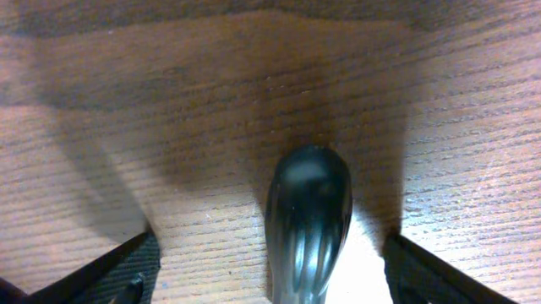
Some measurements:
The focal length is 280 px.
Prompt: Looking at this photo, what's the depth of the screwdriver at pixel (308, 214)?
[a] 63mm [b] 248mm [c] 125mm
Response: a

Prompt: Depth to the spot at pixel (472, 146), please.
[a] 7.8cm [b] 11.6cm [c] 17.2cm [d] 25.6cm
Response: a

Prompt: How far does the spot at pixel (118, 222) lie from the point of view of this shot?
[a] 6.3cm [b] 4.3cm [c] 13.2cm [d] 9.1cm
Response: d

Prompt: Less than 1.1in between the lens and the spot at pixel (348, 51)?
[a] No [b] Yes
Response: a

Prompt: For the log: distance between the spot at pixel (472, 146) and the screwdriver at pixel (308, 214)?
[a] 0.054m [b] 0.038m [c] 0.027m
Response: a

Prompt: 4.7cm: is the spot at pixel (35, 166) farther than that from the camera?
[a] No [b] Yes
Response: b

